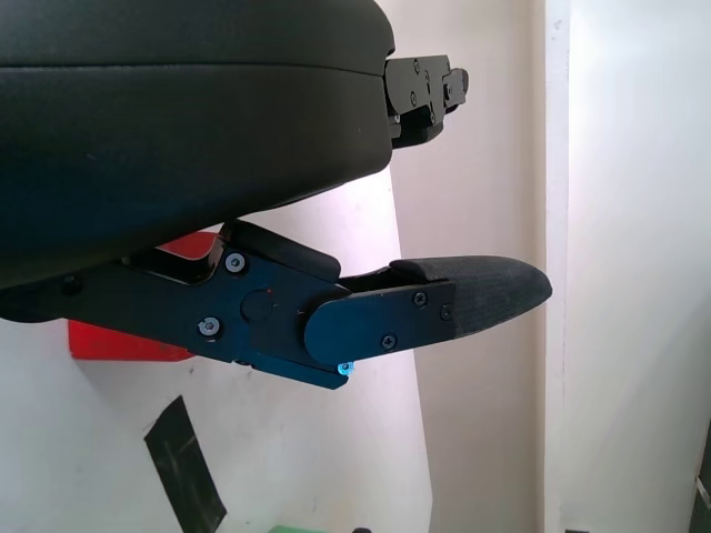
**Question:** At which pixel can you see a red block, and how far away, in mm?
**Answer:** <102, 342>, 161 mm

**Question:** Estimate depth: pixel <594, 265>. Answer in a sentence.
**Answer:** By my estimate, pixel <594, 265> is 596 mm from the camera.

